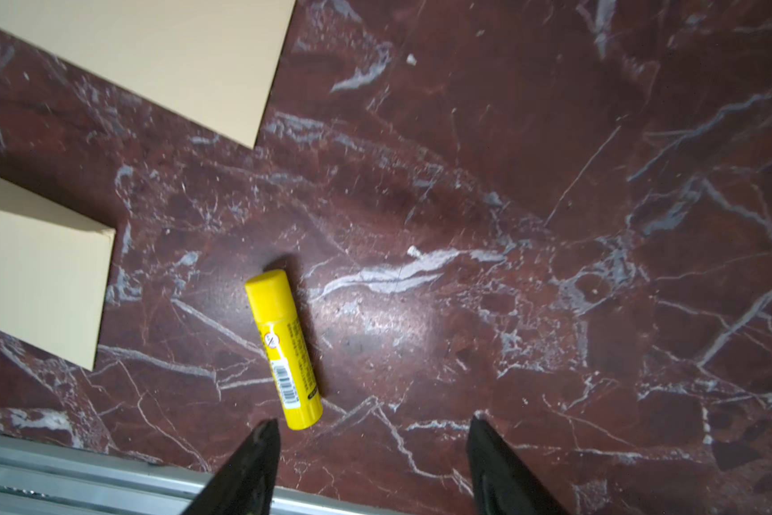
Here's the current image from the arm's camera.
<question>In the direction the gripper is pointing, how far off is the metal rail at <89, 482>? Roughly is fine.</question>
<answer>9 cm more.</answer>
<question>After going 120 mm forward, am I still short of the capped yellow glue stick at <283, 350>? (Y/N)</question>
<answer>N.</answer>
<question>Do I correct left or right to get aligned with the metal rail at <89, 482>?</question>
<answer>For the metal rail at <89, 482>, it's left.</answer>
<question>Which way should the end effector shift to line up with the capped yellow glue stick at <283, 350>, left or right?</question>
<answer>Left for the capped yellow glue stick at <283, 350>.</answer>
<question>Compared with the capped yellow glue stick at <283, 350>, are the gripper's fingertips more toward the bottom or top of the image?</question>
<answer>The gripper's fingertips are nearer the bottom of the image than the capped yellow glue stick at <283, 350>.</answer>
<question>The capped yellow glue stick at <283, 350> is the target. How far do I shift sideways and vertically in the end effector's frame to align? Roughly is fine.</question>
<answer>Move 6 cm left and 4 cm down.</answer>
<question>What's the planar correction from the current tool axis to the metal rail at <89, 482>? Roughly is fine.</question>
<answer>Move the gripper 24 cm left and 19 cm down.</answer>
